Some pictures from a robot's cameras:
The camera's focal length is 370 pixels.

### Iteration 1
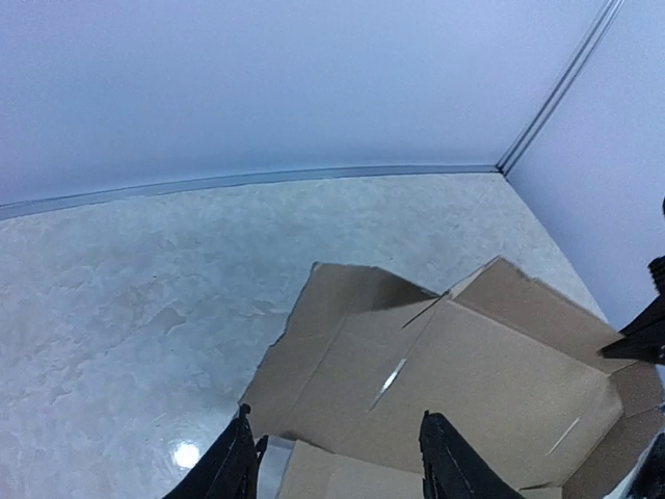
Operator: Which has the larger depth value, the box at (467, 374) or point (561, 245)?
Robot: Point (561, 245) is more distant.
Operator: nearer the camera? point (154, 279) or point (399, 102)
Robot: It's point (154, 279).
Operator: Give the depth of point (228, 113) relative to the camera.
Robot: The depth is 0.461 m.
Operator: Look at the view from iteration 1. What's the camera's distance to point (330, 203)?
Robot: Maybe 0.563 m.
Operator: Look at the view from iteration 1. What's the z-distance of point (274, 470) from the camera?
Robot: I'd estimate 0.298 m.

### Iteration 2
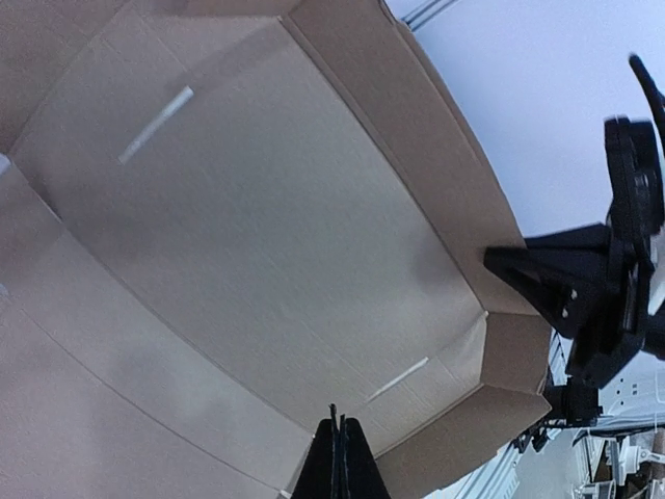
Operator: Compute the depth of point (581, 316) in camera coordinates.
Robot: Roughly 0.173 m.
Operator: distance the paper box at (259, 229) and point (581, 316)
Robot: 0.196 m or so.
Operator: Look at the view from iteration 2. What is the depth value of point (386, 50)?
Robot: Point (386, 50) sits about 0.155 m away.

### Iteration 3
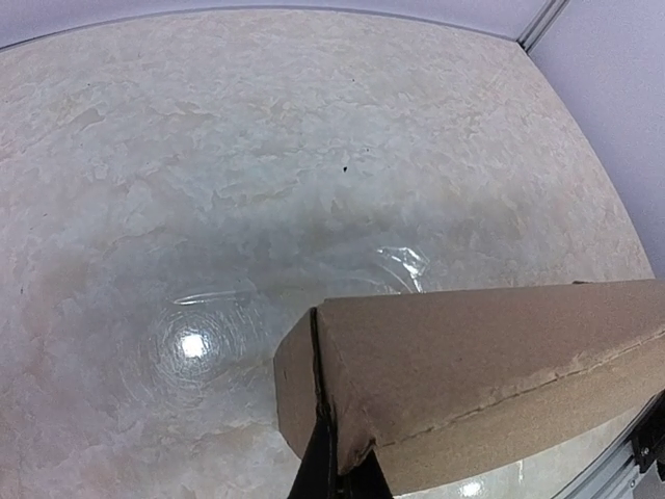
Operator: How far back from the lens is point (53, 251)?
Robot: Around 0.253 m.
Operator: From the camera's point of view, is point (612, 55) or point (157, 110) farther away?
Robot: I'd go with point (612, 55).
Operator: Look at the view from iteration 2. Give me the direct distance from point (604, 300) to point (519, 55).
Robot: 0.609 m
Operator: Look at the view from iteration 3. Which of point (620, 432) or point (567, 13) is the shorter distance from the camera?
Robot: Point (620, 432) is closer to the camera.
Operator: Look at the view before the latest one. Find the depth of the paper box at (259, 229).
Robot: That's 0.216 m.
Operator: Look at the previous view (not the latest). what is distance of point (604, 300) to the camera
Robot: Depth: 0.156 m.
